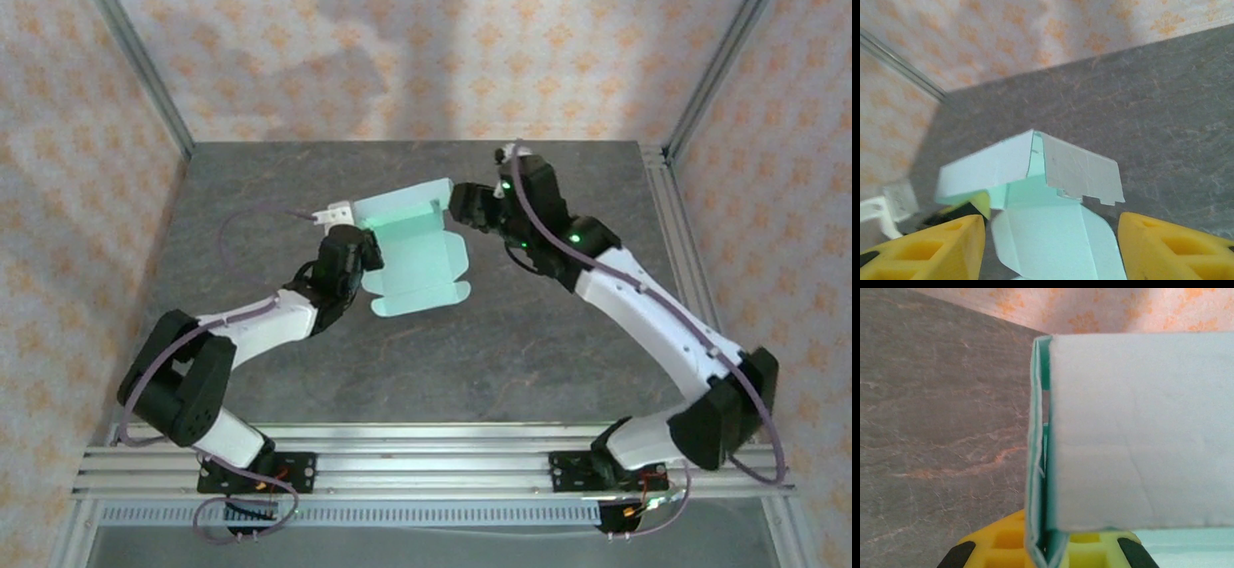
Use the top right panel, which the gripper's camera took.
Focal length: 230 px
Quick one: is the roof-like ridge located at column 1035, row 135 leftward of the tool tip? yes
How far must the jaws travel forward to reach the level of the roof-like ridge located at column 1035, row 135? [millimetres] The roof-like ridge located at column 1035, row 135: 79 mm.
